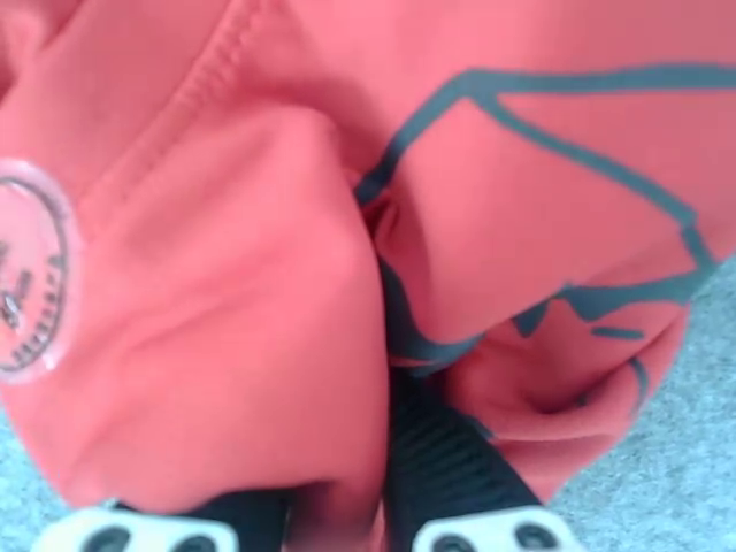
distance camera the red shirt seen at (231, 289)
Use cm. 8.2
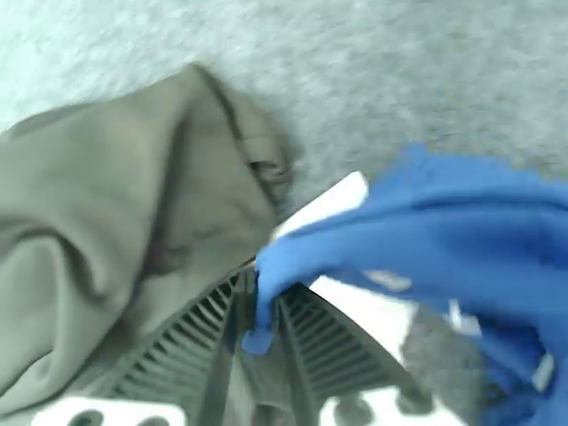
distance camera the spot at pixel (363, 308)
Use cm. 19.1
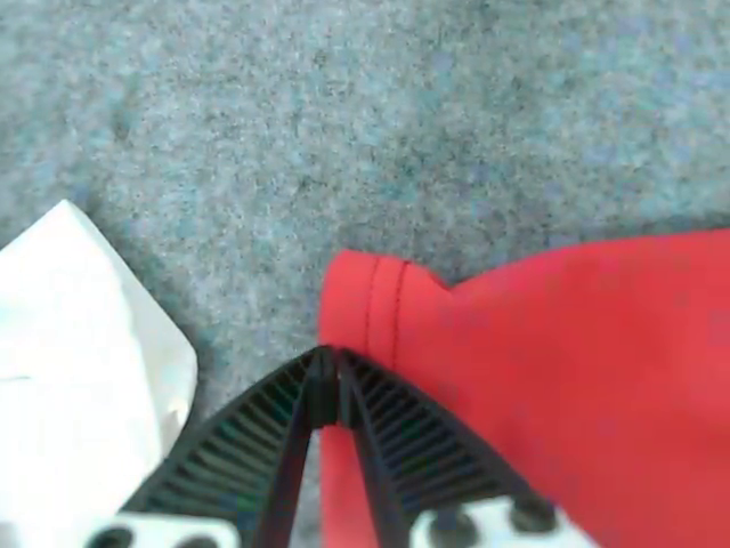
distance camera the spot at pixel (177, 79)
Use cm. 14.1
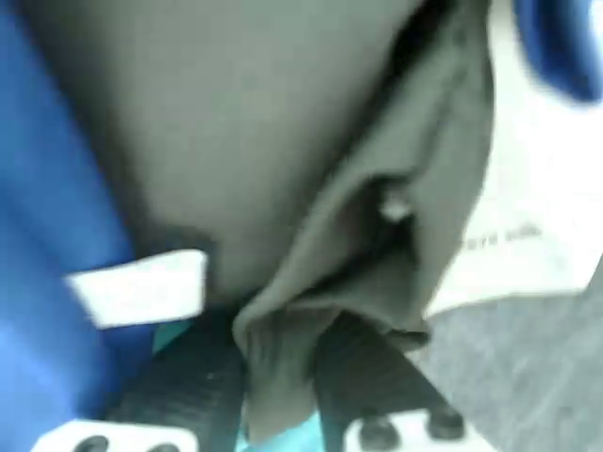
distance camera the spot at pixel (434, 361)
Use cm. 16.0
